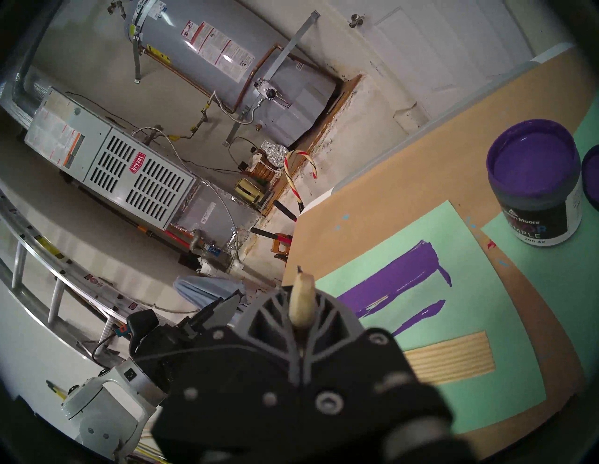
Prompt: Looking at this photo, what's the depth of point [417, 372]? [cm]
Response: 18.0 cm.

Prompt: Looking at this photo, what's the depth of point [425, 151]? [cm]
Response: 31.9 cm.

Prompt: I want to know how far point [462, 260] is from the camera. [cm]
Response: 20.2 cm.

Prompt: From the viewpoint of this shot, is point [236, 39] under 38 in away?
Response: No.

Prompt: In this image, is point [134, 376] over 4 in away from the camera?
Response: Yes.

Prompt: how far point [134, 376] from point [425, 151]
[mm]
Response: 499 mm.

